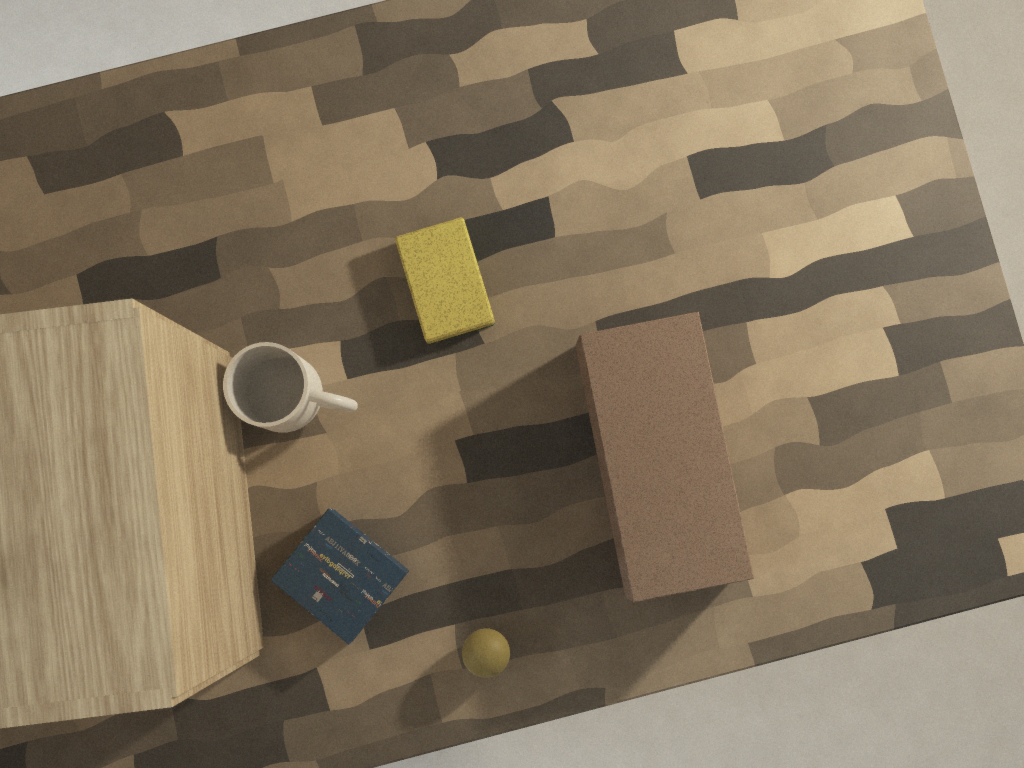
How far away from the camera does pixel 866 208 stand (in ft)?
3.856

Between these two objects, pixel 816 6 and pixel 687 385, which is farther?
pixel 816 6

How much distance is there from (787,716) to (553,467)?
92.1 cm

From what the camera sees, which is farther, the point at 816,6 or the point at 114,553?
the point at 816,6

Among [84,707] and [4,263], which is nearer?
[84,707]

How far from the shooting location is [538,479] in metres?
1.153

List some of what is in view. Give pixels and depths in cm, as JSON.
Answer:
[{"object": "sponge", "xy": [445, 281], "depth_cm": 114.4}, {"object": "ball", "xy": [486, 653], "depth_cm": 110.1}]

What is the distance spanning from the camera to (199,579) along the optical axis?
3.076 ft

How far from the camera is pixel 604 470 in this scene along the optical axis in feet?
3.625

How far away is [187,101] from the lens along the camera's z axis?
1.183 metres

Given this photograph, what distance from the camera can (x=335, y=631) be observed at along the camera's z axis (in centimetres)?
111.0

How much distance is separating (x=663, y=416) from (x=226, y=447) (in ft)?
1.148

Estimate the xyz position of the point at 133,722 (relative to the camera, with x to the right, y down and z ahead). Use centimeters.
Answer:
(-31.7, 28.3, 113.4)

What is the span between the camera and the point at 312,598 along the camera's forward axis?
43.81 inches

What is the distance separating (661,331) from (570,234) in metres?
0.140

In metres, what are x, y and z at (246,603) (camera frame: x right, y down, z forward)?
(-0.213, 0.176, 1.088)

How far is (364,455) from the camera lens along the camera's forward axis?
1155 mm

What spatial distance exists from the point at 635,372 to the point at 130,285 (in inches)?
17.39
